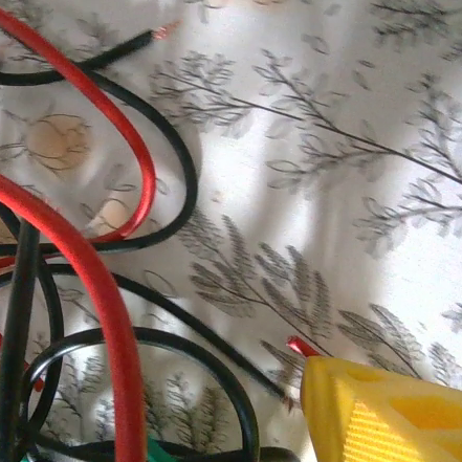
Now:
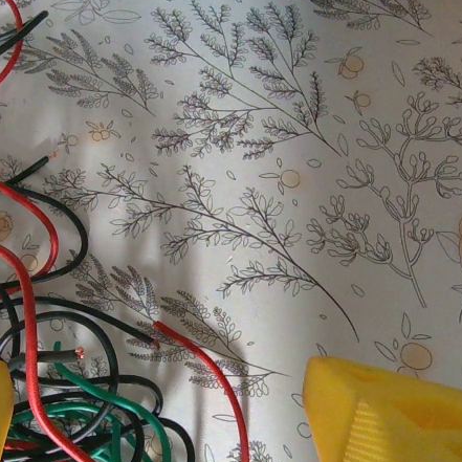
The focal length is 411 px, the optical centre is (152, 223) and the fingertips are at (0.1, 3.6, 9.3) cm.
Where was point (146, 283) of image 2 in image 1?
[317, 282]
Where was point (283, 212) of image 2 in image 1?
out of view
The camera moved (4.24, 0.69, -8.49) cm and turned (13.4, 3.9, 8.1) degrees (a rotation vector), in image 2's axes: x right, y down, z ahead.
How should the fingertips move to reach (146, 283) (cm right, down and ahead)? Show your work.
Same point in image 1: (317, 282)
Lens distortion: small
With the camera's turn undone = (317, 282) rotated by (-13.4, -3.9, -8.1) degrees = (307, 359)
Parallax in x = 307 - 146 = 161 px
Pixels from centre = 307 - 152 = 155 px
Depth = (focal length · move right - pixels from centre · move ahead) / parallax = (411 · 4.24 - 155 · (-8.49)) / 161 = (1742.64 - (-1315.95)) / 161 = 3058.59 / 161 = 19.0 cm
Right of the camera = (x - centre x) · depth / focal length = (146 - 152) · 19.0 / 411 = -0.3 cm
Down from the camera = (y - centre y) · depth / focal length = (283 - 223) · 19.0 / 411 = 2.8 cm
From the fingertips = (right, down, depth) - fingertips = (-0.3, 2.8, 19.0) - (0.1, 3.6, 9.3) = (-0.4, -0.8, 9.7) cm
Between the fingers? no
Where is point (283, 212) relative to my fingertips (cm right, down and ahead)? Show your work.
Same point in image 1: out of view, so can't triangulate
Depth ≈ 19.1 cm
Right of the camera = (x - centre x) · depth / focal length = (283 - 152) · 19.1 / 411 = 6.1 cm
Down from the camera = (y - centre y) · depth / focal length = (212 - 223) · 19.1 / 411 = -0.5 cm
From the fingertips = (right, down, depth) - fingertips = (6.1, -0.5, 19.1) - (0.1, 3.6, 9.3) = (6.0, -4.1, 9.8) cm
Between the fingers? no
